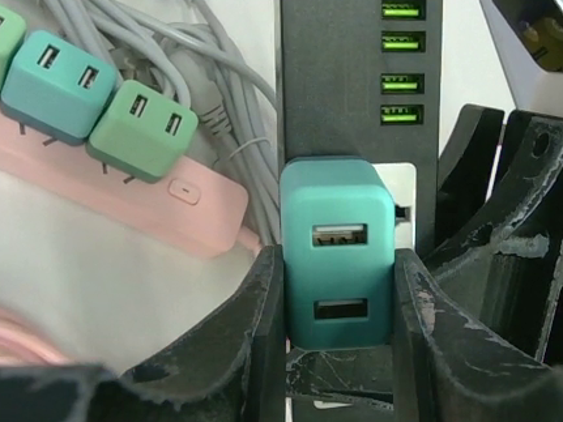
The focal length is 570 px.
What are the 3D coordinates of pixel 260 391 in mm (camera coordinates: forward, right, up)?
(89, -3, -28)

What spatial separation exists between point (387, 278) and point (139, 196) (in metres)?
0.207

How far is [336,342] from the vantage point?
13.4 centimetres

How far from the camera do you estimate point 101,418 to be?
1.65 inches

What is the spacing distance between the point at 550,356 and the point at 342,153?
9.5 centimetres

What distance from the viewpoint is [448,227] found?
20.6 centimetres

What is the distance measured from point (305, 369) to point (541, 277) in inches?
3.11

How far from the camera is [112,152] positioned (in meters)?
0.290

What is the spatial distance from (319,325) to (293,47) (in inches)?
3.06

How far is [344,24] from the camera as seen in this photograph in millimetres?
157

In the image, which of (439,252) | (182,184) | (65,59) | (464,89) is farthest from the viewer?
(464,89)

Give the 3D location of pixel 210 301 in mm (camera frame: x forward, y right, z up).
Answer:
(340, -40, -52)

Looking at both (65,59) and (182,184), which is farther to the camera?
(182,184)

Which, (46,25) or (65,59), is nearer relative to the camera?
(65,59)

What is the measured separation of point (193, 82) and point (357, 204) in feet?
0.752

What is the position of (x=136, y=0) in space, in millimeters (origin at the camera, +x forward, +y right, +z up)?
(380, -94, 139)

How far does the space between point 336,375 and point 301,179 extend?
0.256ft

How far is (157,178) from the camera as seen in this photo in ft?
0.998

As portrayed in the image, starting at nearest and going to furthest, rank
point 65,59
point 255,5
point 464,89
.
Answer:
point 65,59 → point 255,5 → point 464,89

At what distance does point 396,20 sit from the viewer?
0.157 m

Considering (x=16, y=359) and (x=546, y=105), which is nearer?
(x=546, y=105)

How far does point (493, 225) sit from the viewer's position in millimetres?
163

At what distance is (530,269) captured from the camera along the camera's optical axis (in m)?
0.168
